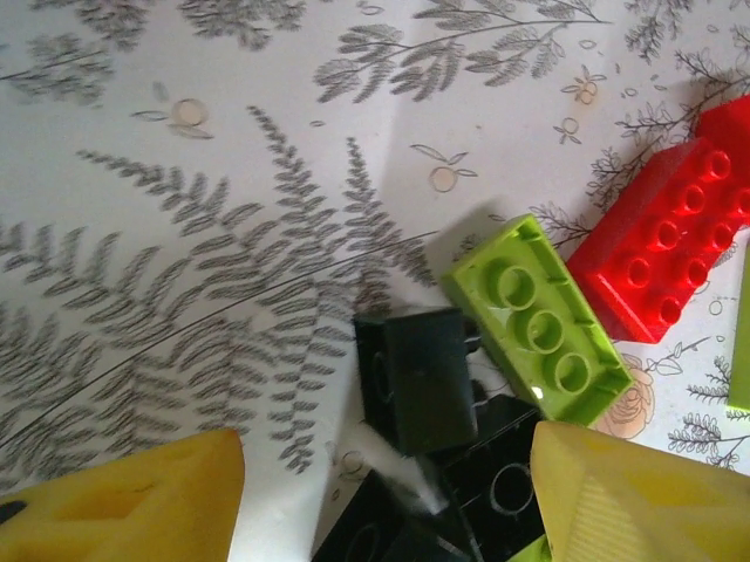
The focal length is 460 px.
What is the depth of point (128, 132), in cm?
11.5
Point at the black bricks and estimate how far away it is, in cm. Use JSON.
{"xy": [416, 379], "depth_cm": 10.2}
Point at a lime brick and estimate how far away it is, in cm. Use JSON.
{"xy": [539, 322], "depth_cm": 13.8}
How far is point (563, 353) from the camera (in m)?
0.14
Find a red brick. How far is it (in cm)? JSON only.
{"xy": [662, 251], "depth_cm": 13.9}
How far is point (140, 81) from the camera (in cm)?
11.6
